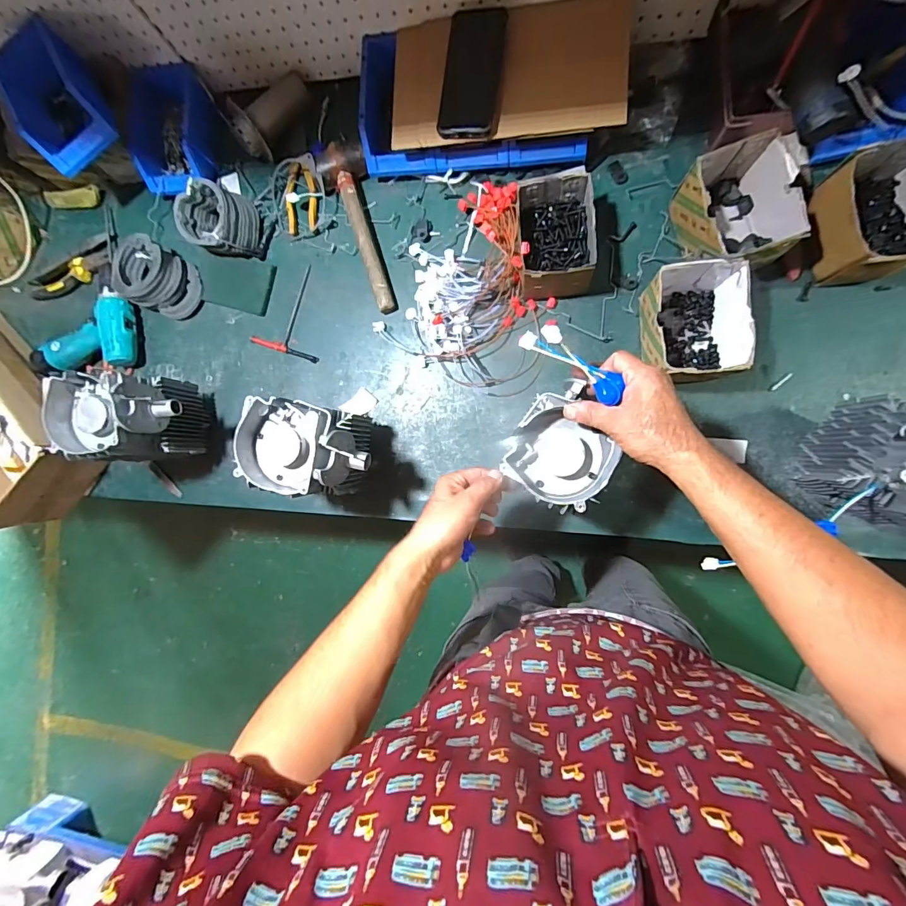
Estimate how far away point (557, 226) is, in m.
0.58
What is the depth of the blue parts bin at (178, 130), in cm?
73.9
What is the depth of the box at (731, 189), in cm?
58.1
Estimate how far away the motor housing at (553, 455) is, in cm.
48.2
